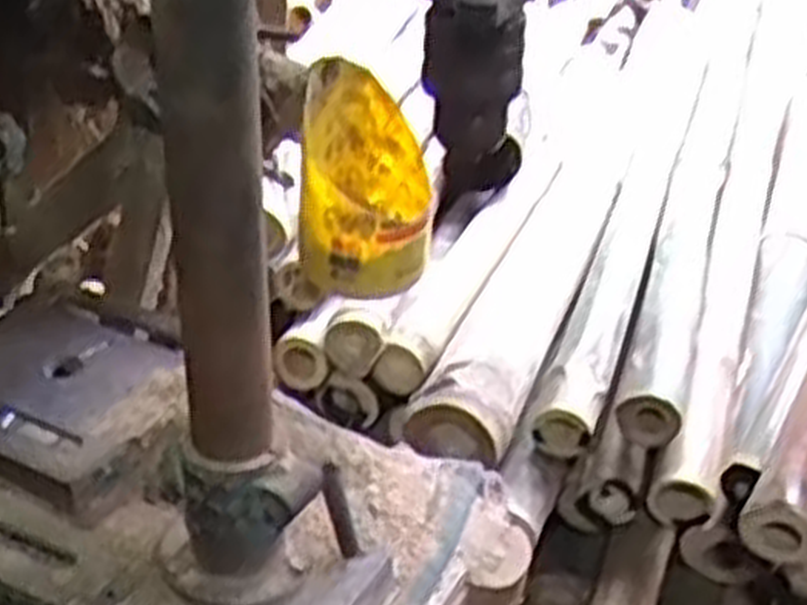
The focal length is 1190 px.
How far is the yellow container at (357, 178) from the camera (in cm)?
83.0
